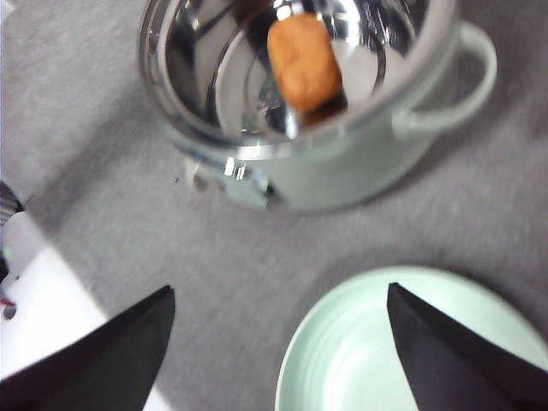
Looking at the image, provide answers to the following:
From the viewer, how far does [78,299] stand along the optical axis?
42.1 cm

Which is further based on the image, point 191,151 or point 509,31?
point 509,31

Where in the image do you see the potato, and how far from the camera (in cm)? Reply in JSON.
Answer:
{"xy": [303, 62], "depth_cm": 30.0}

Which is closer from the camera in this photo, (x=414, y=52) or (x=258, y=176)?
(x=414, y=52)

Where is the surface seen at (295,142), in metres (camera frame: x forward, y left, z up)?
(0.236, -0.009, 0.038)

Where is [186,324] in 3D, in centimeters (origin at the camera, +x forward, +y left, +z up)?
(37.1, 9.1, -11.5)

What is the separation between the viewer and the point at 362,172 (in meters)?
0.274

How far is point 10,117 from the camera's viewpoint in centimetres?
55.4

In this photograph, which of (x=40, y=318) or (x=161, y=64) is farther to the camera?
(x=40, y=318)

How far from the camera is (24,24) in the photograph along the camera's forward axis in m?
0.619

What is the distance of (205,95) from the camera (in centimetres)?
34.5

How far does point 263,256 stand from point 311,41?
0.192 meters

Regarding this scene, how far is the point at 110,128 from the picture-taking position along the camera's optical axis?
484 mm

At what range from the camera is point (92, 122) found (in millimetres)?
498

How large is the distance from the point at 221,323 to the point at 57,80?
1.402 ft

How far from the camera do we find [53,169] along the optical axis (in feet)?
1.620

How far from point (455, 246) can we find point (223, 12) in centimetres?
28.2

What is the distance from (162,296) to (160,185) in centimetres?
33.7
